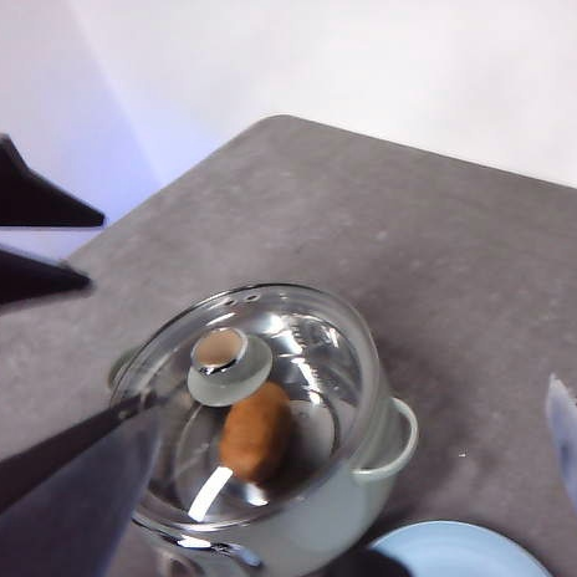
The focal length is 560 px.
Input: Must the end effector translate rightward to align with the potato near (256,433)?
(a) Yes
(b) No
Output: (b) No
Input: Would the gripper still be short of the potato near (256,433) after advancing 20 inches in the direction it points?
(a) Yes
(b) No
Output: (b) No
